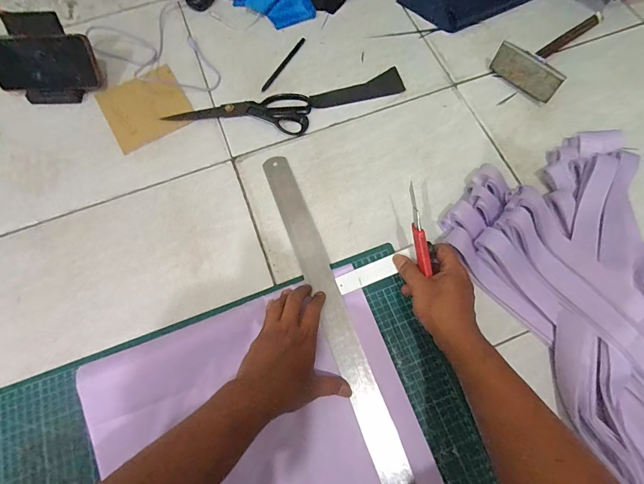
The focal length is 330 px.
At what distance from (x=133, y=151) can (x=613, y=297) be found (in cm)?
70.9

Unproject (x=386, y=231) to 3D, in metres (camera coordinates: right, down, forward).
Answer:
(0.094, -0.016, 0.485)

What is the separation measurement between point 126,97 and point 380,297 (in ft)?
1.76

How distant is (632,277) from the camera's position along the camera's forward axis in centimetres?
42.2

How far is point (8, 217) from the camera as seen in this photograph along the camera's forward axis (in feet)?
1.65

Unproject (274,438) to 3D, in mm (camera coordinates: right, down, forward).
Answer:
(-55, 230, 391)

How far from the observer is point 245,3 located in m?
0.63

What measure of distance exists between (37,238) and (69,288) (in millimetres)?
109

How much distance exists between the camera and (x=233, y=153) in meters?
0.54

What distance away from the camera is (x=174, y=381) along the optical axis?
40.3cm

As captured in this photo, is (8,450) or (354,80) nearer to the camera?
(8,450)

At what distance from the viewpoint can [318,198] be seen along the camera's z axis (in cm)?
50.2

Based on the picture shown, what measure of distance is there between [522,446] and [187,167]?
1.763 ft

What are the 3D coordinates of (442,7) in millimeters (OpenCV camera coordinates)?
(226, -439, 625)

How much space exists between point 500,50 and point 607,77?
0.20 metres

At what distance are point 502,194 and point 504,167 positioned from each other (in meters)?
0.06

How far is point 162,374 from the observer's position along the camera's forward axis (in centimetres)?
40.5

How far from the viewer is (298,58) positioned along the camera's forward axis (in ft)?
1.98

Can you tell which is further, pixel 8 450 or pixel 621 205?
pixel 621 205

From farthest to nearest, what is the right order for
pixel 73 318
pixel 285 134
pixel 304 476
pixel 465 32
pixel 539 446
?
1. pixel 465 32
2. pixel 285 134
3. pixel 73 318
4. pixel 304 476
5. pixel 539 446

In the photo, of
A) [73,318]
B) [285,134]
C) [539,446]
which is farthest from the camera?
[285,134]

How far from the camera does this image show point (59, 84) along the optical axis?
0.56 metres

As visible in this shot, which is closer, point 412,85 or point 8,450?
point 8,450
